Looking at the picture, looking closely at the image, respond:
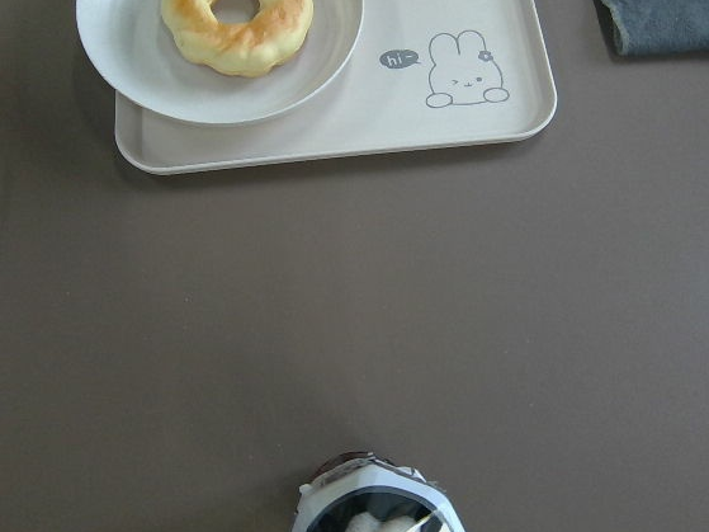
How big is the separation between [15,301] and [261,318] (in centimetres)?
16.0

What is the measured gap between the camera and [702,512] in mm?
343

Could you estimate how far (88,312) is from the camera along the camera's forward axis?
0.376 metres

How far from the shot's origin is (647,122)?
1.368 feet

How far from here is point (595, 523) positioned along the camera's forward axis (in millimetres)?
341

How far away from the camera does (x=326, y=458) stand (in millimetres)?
351

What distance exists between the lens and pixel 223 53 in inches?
15.43

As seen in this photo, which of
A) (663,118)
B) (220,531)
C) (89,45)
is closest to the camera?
(220,531)

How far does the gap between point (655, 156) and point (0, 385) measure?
454mm

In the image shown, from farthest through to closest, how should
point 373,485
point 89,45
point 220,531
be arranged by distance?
point 89,45
point 220,531
point 373,485

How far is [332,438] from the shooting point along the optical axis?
0.354m

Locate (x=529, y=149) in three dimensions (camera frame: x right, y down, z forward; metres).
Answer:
(0.122, -0.081, 0.411)

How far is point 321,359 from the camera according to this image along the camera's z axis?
36.8 cm

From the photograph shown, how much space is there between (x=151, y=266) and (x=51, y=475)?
5.40 inches

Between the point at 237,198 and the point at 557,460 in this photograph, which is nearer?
the point at 557,460

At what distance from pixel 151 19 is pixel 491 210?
0.280 m

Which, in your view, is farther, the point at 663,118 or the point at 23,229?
the point at 663,118

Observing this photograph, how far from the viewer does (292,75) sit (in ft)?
1.371

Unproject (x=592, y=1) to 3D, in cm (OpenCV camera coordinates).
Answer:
(18.2, -20.1, 44.8)

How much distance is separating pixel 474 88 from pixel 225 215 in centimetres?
19.9

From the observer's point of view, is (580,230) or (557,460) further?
(580,230)

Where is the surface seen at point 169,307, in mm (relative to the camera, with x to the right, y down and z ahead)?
(-119, 27, 377)

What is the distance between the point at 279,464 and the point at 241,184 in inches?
7.21
